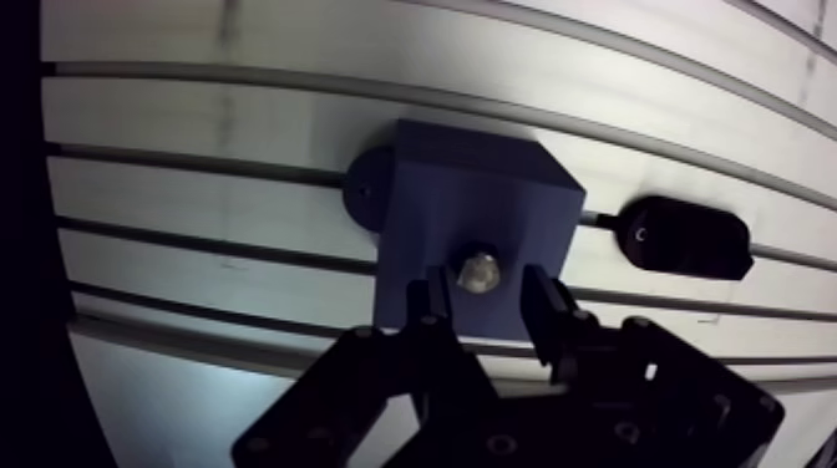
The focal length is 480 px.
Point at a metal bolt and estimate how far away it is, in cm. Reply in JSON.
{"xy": [477, 270], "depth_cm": 18.1}
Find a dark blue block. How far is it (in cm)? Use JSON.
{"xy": [480, 199], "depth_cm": 17.8}
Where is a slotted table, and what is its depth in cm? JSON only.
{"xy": [224, 199], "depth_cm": 25.0}
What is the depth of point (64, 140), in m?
0.230
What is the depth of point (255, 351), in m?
0.298
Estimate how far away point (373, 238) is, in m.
0.262
